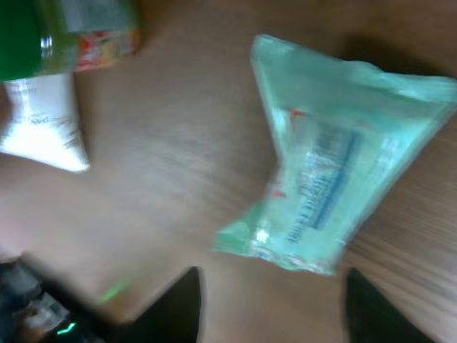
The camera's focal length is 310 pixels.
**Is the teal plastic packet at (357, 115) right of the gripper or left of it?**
Right

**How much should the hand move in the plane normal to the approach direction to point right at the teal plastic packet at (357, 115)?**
3.5 cm right and 4.0 cm up

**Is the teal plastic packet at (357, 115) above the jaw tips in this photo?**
Yes

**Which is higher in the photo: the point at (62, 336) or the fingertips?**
The fingertips

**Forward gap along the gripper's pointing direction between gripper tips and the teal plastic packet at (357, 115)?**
4.8 cm

